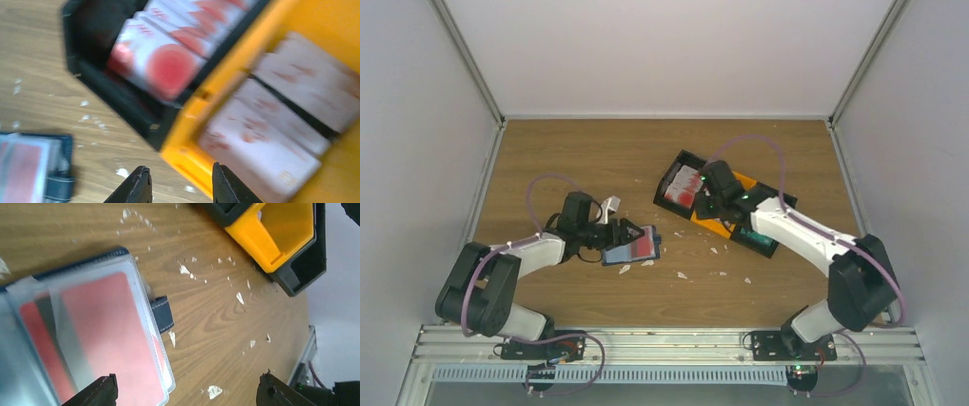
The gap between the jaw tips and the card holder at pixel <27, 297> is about 3.0 inches.
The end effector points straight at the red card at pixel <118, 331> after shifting 1.4 inches to the left and 0.1 inches up.
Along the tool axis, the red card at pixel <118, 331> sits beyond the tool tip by 1.6 inches.
